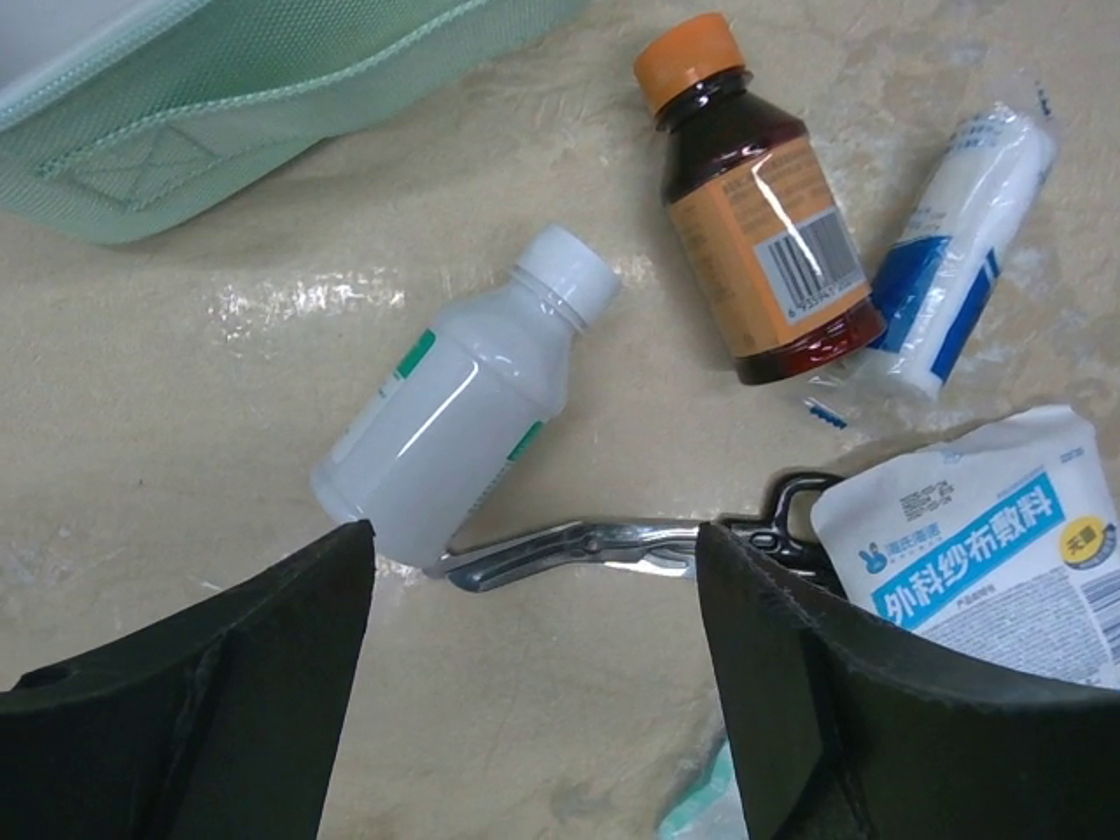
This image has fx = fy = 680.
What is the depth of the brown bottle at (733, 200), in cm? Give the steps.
Real size ~ 4.0 cm
Endpoints: (676, 224), (819, 166)
Size in pixels = sqrt((819 - 676)**2 + (224 - 166)**2) = 154 px
Depth = focal length * real size / size in pixels = 680 * 4.0 / 154 = 17.7 cm
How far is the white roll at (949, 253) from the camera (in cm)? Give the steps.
Real size ~ 8.6 cm
Endpoints: (884, 385), (1020, 112)
Size in pixels = sqrt((1020 - 884)**2 + (385 - 112)**2) = 305 px
Depth = focal length * real size / size in pixels = 680 * 8.6 / 305 = 19.2 cm
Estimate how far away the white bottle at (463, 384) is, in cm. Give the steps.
Real size ~ 4.1 cm
Endpoints: (415, 346), (532, 440)
Size in pixels = sqrt((532 - 415)**2 + (440 - 346)**2) = 150 px
Depth = focal length * real size / size in pixels = 680 * 4.1 / 150 = 18.6 cm
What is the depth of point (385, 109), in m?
0.18
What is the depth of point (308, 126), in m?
0.18
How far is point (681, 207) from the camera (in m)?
0.19
